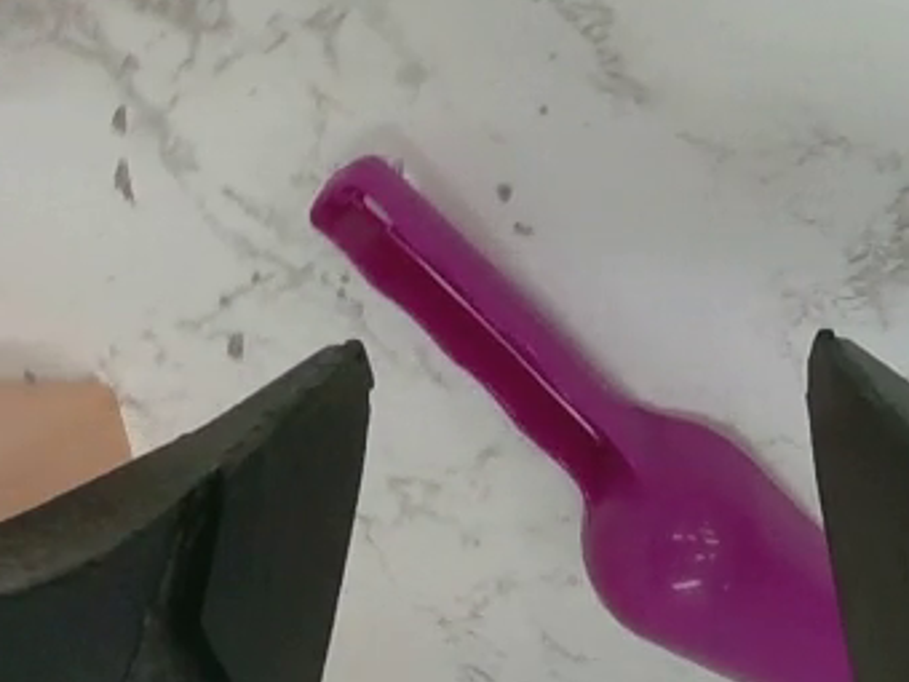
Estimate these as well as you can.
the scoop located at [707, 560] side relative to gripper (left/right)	Right.
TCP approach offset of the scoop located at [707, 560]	1.2 in.
